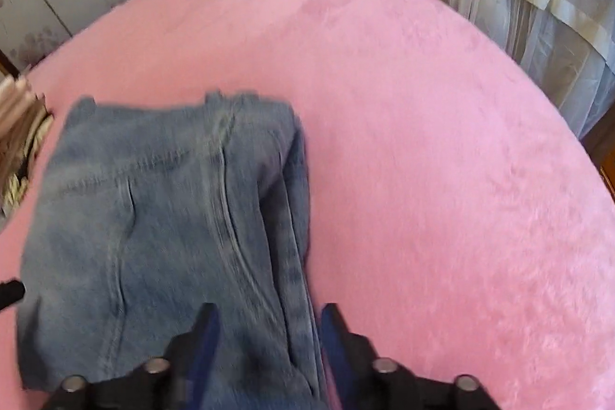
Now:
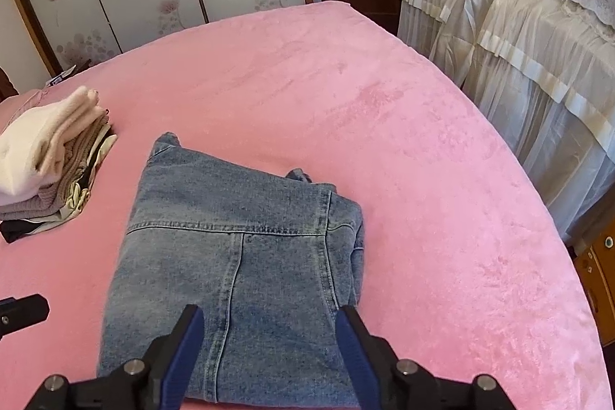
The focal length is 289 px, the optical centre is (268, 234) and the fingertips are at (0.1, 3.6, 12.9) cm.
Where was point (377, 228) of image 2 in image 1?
[326, 141]
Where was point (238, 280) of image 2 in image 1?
[126, 245]
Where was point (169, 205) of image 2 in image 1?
[62, 168]
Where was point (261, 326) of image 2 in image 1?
[159, 308]
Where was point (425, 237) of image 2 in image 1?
[399, 147]
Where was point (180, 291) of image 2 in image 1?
[71, 272]
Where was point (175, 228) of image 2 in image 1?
[64, 193]
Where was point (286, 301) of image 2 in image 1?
[180, 264]
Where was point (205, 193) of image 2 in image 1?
[95, 141]
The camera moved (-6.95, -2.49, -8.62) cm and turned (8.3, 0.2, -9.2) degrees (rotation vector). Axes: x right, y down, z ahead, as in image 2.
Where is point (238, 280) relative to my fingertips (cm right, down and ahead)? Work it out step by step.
In image 1: (126, 245)
Lens distortion: noticeable, but triangulation still works here
Corrected for the turn = (126, 245) rotated by (-8.3, -0.2, 9.2) degrees = (120, 264)
Disparity in x = 120 − 238 = -118 px
Pixels from centre = 120 − 268 = -148 px
Depth = (focal length × move right − pixels from centre × move ahead) / disparity = (289 × (-6.95) − (-148) × (-8.62)) / (-118) = (-2008.55 − 1275.76) / (-118) = -3284.31 / (-118) = 27.8 cm
Right of the camera = (x − centre x) × depth / focal length = (238 − 268) × 27.8 / 289 = -2.9 cm
Down from the camera = (y − centre y) × depth / focal length = (280 − 234) × 27.8 / 289 = 4.4 cm
Offset = (right, down, depth) − fingertips = (-2.9, 4.4, 27.8) − (0.1, 3.6, 12.9) = (-3.0, 0.8, 14.9) cm
Would closing now pinch that exact spot? no
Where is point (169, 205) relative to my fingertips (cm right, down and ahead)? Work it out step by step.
In image 1: (62, 168)
Lens distortion: too large to triangulate
Depth by eye ≈ 34.0 cm
Right of the camera ≈ -12.1 cm
Down from the camera ≈ -3.6 cm
Offset = (right, down, depth) − fingertips = (-12.1, -3.6, 34.0) − (0.1, 3.6, 12.9) = (-12.2, -7.2, 21.1) cm
Would closing now pinch that exact spot? no
